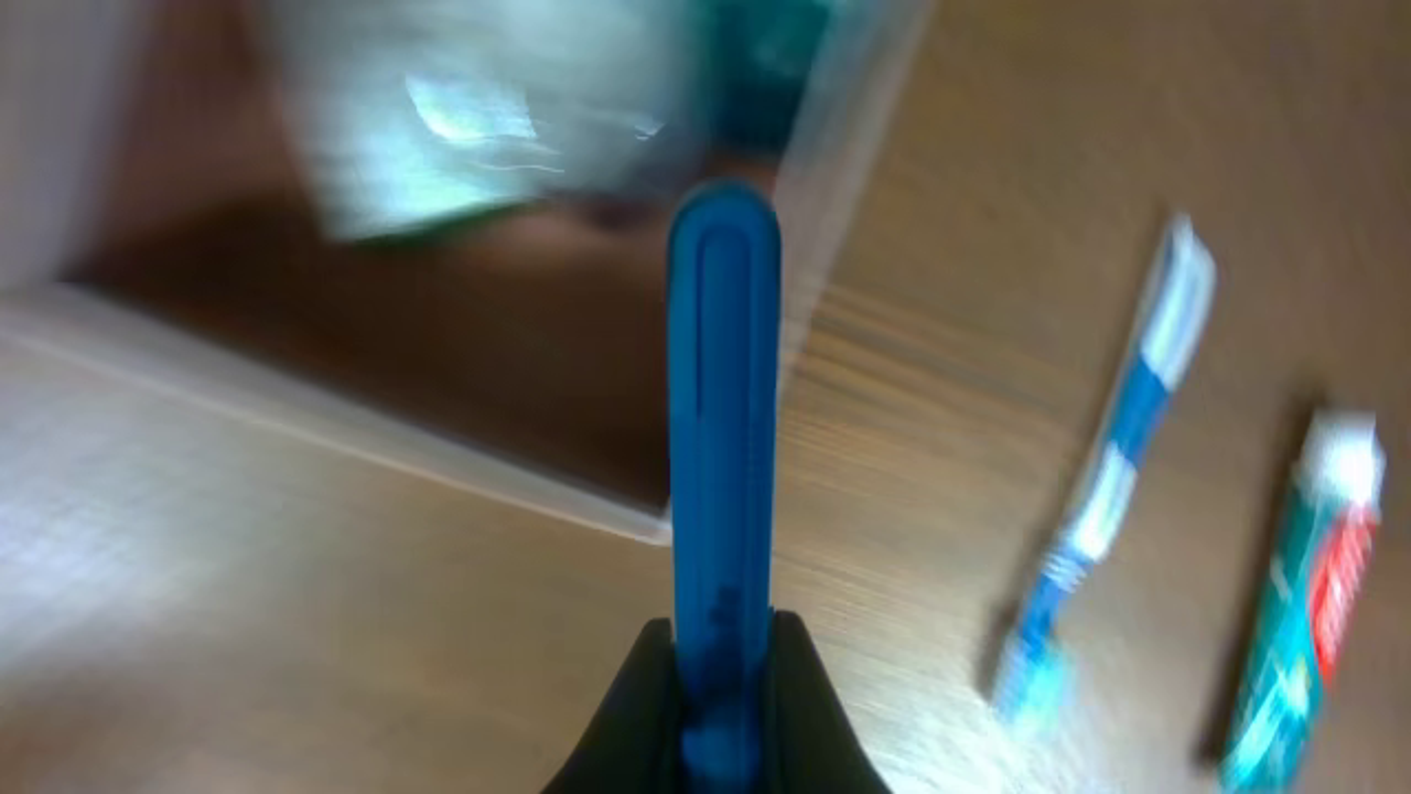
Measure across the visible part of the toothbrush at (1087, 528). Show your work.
Real span ≈ 19.9 cm
Edges: (1011, 729), (1197, 238)
Apparent span = √((1197 - 1011)² + (729 - 238)²) = 525 px
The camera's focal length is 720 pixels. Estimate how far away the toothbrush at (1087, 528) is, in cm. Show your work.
Depth = focal length × real span / apparent span = 720 × 19.9 / 525 = 27.3 cm
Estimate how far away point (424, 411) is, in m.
0.279
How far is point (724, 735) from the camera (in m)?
0.078
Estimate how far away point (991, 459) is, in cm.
27.0
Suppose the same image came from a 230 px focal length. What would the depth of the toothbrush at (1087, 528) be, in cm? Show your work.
Depth = focal length × real span / apparent span = 230 × 19.9 / 525 = 8.7 cm
